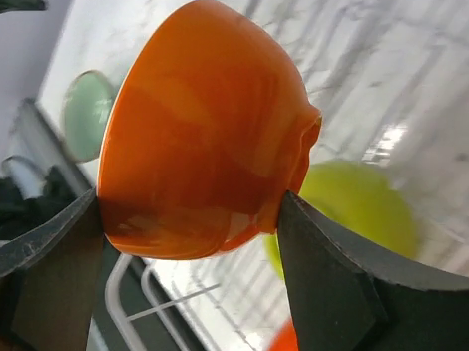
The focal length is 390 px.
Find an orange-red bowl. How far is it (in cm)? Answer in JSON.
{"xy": [199, 125], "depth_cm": 12.7}
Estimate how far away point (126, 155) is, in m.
0.127
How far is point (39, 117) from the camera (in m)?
0.747
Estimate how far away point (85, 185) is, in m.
0.608
